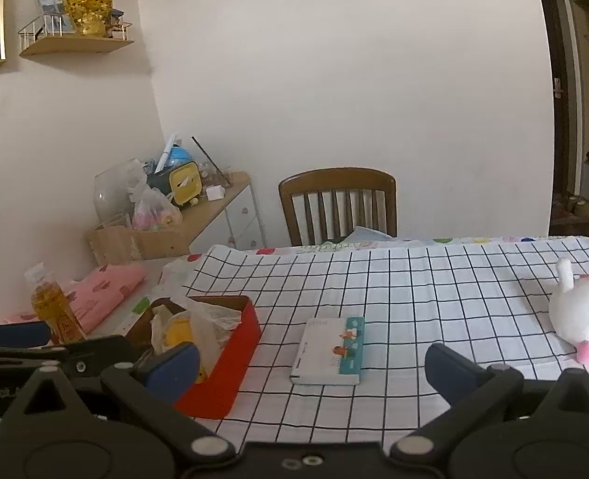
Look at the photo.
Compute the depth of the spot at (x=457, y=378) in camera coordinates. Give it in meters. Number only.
0.092

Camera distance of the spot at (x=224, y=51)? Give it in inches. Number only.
48.0

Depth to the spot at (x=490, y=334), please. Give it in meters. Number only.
0.410

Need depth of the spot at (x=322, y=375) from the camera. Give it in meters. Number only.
0.392

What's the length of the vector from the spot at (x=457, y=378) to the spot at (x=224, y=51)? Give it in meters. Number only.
1.417

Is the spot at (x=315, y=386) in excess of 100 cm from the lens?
no

